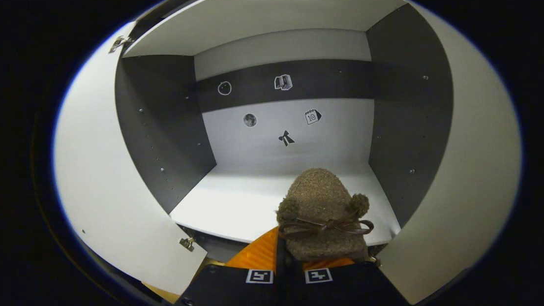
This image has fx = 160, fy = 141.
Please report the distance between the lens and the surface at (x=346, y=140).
39.8 centimeters.
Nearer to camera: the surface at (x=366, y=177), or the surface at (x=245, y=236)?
It looks like the surface at (x=245, y=236) is nearer.
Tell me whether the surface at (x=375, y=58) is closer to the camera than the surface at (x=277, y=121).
Yep
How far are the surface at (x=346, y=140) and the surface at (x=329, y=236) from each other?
Approximately 35.9 centimeters.
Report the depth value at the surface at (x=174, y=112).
I'd say 33.7 centimeters.
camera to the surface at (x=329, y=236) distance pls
Looks like 9.7 centimeters.
